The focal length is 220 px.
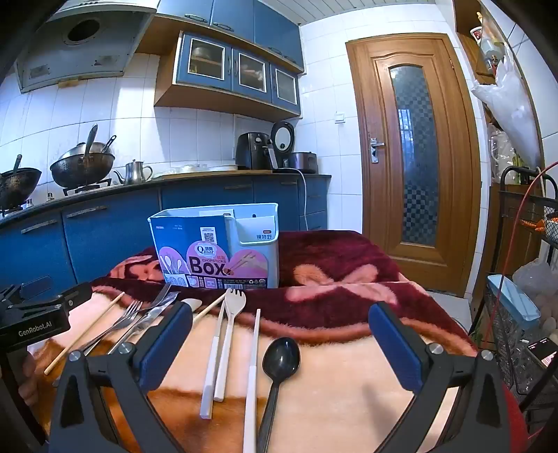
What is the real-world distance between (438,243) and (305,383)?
4.776ft

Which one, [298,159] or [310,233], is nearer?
[310,233]

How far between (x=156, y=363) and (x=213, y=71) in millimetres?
1353

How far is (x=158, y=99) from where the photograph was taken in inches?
34.59

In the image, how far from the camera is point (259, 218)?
1.045 feet

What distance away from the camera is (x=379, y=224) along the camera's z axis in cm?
138.4

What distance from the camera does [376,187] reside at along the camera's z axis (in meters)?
1.338

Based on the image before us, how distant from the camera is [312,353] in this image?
163mm

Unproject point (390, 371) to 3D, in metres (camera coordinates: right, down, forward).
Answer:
(0.085, 0.100, 0.126)

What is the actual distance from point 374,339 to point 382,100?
155.6 cm

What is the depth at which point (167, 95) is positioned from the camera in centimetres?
85.7

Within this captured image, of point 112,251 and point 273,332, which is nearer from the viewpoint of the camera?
point 273,332

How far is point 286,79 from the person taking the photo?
1349 millimetres

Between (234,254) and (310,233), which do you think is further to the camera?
(310,233)

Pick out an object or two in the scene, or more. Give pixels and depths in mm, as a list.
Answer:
- blanket-covered table [349, 383]: 124 mm

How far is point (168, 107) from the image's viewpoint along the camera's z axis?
101.8cm

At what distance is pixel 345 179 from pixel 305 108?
692 millimetres

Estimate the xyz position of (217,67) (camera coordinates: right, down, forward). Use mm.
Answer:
(-363, -1022, 899)
